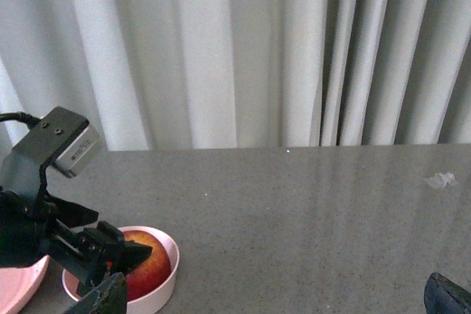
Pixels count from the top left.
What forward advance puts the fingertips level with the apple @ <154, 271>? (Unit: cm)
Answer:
Something like 20.5 centimetres.
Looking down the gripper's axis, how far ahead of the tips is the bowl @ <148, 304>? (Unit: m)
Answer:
0.181 metres forward.
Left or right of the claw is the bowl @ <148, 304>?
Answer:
I'm going with left.
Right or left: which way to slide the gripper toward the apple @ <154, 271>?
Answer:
For the apple @ <154, 271>, it's left.
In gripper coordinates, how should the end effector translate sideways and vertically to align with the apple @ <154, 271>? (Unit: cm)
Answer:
Go 10.2 centimetres left and 17.3 centimetres down.
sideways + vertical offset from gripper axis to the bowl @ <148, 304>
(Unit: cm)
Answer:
Move the gripper 10.5 centimetres left and 19.6 centimetres down.
